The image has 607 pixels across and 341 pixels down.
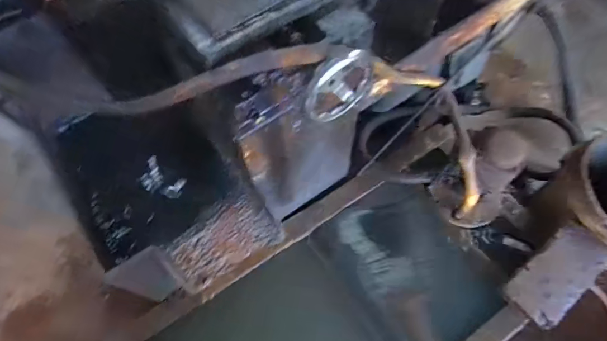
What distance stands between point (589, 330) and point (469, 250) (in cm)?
59.9

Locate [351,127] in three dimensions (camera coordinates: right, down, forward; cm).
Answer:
(10.1, -9.1, 80.8)

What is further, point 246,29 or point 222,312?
point 222,312

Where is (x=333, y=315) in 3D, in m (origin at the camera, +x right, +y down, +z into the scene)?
(0.081, 0.393, 1.049)

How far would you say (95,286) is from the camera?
972mm

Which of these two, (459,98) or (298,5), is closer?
(298,5)

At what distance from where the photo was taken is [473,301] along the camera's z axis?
0.891 meters

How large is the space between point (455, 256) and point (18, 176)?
4.767 feet

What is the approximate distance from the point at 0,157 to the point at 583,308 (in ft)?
6.584

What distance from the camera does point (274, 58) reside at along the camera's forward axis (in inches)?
20.07

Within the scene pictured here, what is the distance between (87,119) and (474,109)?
3.727 ft

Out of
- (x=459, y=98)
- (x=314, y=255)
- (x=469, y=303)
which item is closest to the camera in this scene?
(x=469, y=303)

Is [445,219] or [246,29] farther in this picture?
[445,219]

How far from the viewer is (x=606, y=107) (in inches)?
54.01

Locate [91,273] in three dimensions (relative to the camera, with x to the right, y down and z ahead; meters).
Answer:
(-0.537, 0.261, 0.977)

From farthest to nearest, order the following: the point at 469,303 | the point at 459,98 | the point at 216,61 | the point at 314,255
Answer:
the point at 459,98 > the point at 314,255 > the point at 469,303 > the point at 216,61

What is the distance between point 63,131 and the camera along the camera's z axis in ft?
2.925

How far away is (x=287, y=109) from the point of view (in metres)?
0.605

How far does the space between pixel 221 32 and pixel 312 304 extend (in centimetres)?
80.2

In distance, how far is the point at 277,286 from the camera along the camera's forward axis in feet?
3.630

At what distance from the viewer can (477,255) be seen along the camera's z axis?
0.903 meters

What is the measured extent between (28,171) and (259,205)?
1068 mm

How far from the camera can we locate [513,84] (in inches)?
52.96
